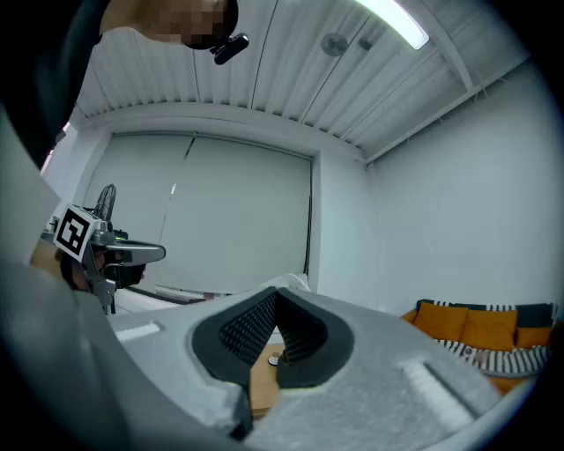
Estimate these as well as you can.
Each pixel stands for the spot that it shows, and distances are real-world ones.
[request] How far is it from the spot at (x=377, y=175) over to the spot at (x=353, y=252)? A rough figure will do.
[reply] 1.3 m
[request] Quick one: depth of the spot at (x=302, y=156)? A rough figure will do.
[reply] 1.9 m
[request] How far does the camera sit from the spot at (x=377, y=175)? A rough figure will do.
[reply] 1.8 m
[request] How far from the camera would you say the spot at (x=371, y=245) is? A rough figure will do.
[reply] 1.7 m
